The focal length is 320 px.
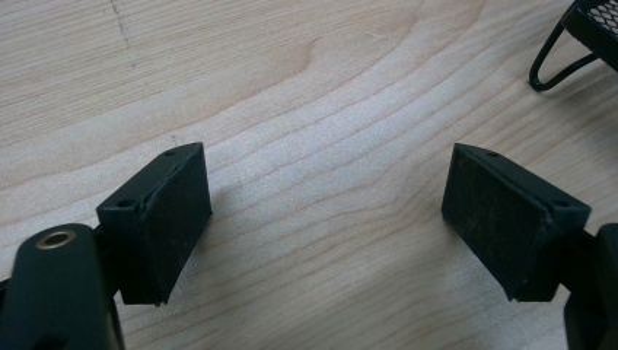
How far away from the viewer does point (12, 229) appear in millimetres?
99

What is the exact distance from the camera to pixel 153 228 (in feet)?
0.224

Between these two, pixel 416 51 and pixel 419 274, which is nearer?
pixel 419 274

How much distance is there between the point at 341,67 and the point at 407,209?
6.4cm

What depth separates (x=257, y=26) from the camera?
138 mm

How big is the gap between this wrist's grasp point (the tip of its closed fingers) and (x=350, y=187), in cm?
1.3

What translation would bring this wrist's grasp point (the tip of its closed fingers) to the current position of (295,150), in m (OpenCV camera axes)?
(-0.010, -0.004, 0.007)

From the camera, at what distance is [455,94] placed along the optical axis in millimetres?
128

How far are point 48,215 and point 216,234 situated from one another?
54 mm

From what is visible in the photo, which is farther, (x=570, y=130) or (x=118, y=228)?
(x=570, y=130)

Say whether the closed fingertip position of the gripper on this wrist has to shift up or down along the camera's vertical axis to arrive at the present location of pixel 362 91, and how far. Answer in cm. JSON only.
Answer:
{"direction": "up", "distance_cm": 2.9}

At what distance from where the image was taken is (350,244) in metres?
0.102

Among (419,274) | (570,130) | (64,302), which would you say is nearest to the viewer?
(64,302)

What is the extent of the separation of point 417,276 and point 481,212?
0.030 m

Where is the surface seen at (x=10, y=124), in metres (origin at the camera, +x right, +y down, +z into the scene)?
(-0.108, -0.018, 0.113)

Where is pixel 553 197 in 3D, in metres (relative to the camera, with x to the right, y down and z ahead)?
(0.052, 0.005, 0.067)

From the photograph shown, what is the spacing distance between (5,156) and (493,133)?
17.6 cm

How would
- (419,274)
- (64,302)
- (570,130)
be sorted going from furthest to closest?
(570,130), (419,274), (64,302)

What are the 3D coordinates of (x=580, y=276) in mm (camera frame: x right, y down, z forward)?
(55, 20, 64)

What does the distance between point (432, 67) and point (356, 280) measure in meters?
0.093

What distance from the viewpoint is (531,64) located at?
13.5 centimetres

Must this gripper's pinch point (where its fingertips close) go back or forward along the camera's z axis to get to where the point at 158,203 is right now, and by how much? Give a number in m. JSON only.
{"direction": "back", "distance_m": 0.038}

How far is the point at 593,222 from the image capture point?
108mm

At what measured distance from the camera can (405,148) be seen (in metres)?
0.117

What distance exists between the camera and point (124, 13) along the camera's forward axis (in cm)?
13.8

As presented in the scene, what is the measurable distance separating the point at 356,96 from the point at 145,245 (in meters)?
0.091

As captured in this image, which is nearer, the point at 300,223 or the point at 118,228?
the point at 118,228
